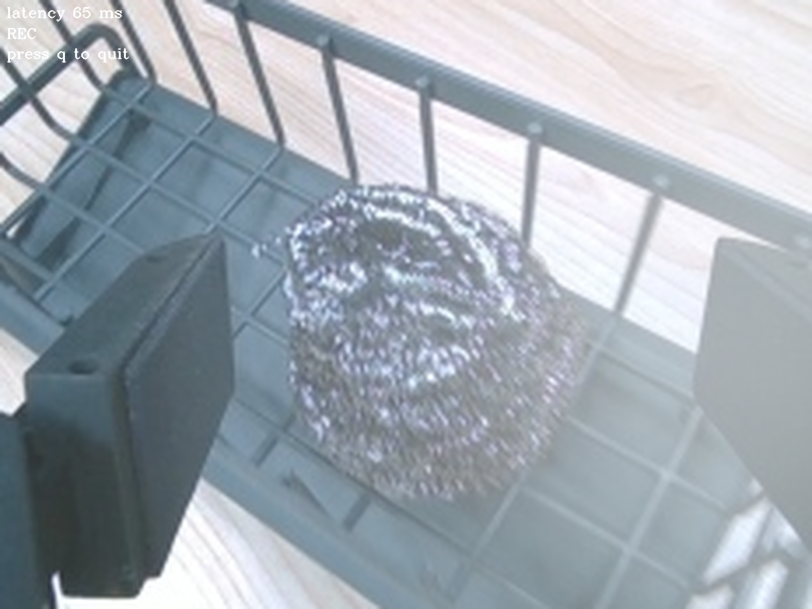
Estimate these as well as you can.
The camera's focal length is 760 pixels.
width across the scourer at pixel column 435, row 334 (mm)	57
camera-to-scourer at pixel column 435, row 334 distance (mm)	132
